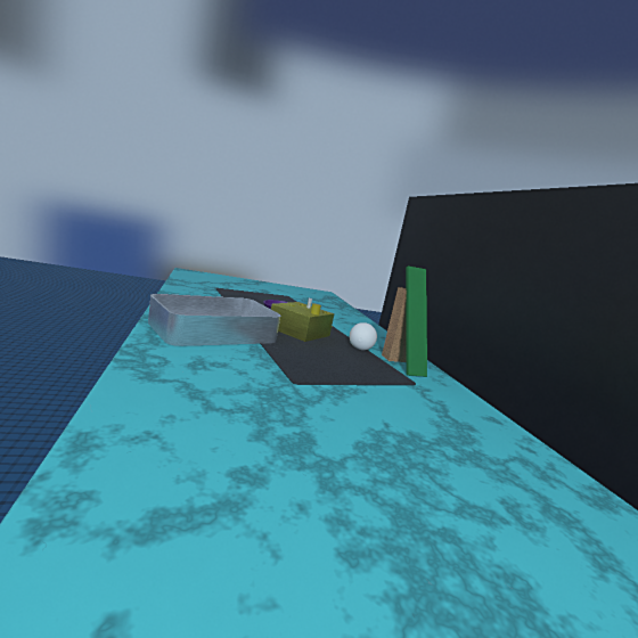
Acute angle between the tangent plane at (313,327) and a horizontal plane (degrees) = 89°
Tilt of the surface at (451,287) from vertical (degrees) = 0°
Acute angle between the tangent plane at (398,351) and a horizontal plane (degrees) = 90°
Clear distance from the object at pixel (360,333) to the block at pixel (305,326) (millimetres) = 58 mm
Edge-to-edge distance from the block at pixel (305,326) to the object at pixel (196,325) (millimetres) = 30 mm
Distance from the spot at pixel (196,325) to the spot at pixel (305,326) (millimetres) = 233 mm
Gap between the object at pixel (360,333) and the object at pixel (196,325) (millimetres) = 154 mm
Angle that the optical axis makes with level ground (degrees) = 13°
